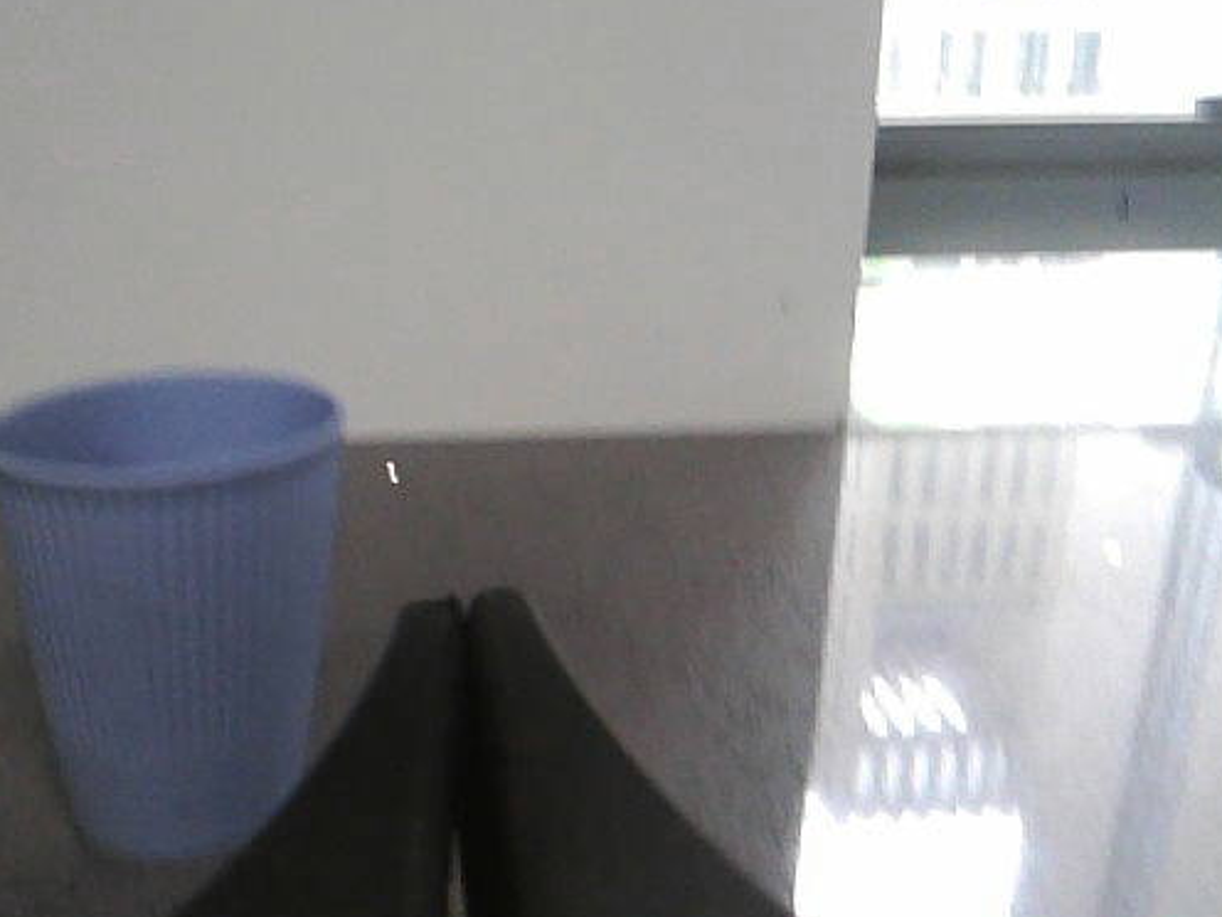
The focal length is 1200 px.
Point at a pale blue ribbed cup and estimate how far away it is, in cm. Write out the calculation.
Pixel: (163, 499)
Endpoints: (31, 647), (326, 578)
Apparent size = √((326 - 31)² + (647 - 578)²) = 303 px
True size ≈ 6.7 cm
Distance from the camera = focal length · true size / apparent size = 1200 · 6.7 / 303 = 26.5 cm
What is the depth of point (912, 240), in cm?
92.0
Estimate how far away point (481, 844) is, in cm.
9.2
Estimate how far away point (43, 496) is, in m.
0.247
